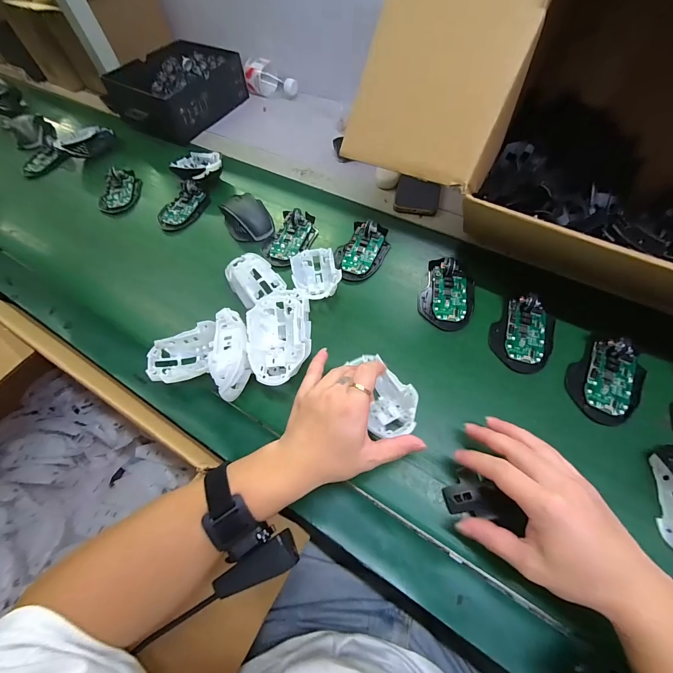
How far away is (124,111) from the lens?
66.7 centimetres

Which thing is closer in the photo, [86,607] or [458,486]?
[86,607]

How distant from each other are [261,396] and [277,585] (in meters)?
0.23

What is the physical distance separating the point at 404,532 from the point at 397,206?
0.47 metres

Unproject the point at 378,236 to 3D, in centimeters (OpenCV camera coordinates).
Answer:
(6.6, -16.0, 50.8)

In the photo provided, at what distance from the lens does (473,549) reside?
0.32 m

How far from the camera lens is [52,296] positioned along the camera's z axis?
504 mm

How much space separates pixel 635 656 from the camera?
22.2cm

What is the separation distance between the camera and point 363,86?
1.304ft

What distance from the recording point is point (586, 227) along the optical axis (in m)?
0.41

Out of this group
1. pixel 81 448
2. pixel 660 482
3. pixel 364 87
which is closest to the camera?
pixel 660 482

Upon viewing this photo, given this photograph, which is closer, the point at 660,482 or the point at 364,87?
the point at 660,482

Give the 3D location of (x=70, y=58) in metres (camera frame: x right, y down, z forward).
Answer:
(-0.626, -0.655, 0.751)

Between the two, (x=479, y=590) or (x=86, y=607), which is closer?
(x=86, y=607)

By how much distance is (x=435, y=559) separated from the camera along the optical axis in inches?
12.31

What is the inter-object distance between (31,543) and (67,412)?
21.4 centimetres

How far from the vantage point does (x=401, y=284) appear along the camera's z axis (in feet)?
1.54

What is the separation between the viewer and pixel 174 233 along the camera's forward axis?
1.837 ft

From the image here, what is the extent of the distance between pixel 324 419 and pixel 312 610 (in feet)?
0.97

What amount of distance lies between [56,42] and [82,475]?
37.48 inches

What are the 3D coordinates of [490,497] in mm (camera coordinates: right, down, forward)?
(155, 162, 322)

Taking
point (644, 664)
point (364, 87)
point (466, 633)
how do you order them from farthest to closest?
point (364, 87)
point (466, 633)
point (644, 664)

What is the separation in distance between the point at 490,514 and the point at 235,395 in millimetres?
303
